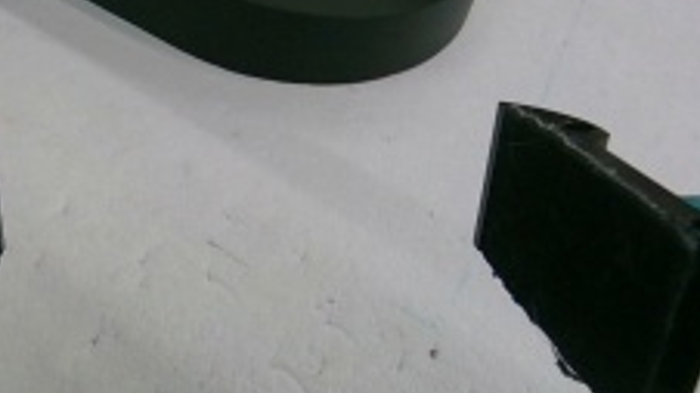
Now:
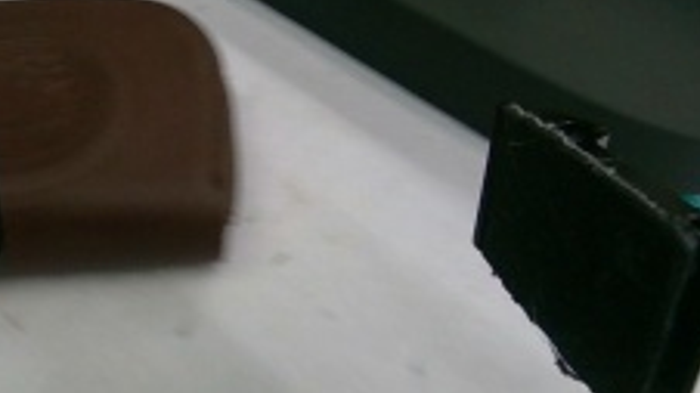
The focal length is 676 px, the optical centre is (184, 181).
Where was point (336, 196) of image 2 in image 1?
[20, 88]
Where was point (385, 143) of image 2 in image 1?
[72, 46]
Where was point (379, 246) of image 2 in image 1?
[50, 122]
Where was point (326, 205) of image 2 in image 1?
[10, 96]
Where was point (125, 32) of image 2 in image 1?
out of view
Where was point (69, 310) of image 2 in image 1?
out of view
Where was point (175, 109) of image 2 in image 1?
out of view
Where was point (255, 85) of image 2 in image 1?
out of view
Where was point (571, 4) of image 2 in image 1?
out of view
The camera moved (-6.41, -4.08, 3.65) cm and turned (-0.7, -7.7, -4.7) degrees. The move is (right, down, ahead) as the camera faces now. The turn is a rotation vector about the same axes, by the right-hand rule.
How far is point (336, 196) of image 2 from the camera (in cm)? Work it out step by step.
In image 1: (20, 88)
Lens distortion: small
Corrected for the turn = (20, 88) rotated by (0.7, 7.7, 4.7) degrees = (122, 73)
Shift in x = 122 - 336 = -214 px
Pixels from centre = 122 - 184 = -62 px
Depth = (focal length * move right - pixels from centre * move ahead) / shift = (676 * (-6.41) - (-62) * 3.65) / (-214) = (-4333.16 - (-226.3)) / (-214) = -4106.86 / (-214) = 19.2 cm
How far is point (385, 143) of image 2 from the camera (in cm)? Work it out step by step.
In image 1: (72, 46)
Lens distortion: small
Corrected for the turn = (72, 46) rotated by (0.7, 7.7, 4.7) degrees = (175, 34)
Shift in x = 175 - 385 = -210 px
Pixels from centre = 175 - 184 = -9 px
Depth = (focal length * move right - pixels from centre * move ahead) / shift = (676 * (-6.41) - (-9) * 3.65) / (-210) = (-4333.16 - (-32.85)) / (-210) = -4300.31 / (-210) = 20.5 cm
